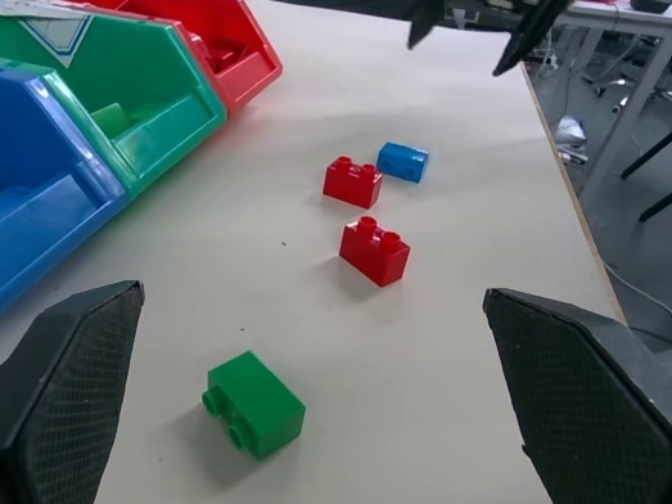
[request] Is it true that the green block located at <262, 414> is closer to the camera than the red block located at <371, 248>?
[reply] Yes
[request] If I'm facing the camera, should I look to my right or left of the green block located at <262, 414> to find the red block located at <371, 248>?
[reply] Left
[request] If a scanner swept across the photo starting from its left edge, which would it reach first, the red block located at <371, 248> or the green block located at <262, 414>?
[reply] The green block
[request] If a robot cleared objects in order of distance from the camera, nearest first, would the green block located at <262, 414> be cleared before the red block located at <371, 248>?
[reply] Yes
